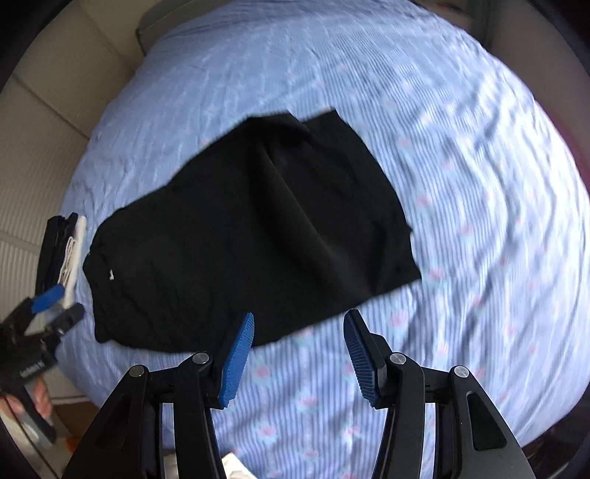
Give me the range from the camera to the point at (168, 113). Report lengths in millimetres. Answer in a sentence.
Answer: The z-distance from the camera to the point at (168, 113) is 390 millimeters.
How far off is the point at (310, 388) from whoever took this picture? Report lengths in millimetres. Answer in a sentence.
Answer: The range from the camera to the point at (310, 388) is 199 millimeters.
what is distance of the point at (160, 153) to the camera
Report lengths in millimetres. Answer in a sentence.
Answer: Seen from the camera, the point at (160, 153) lies at a depth of 346 millimeters.
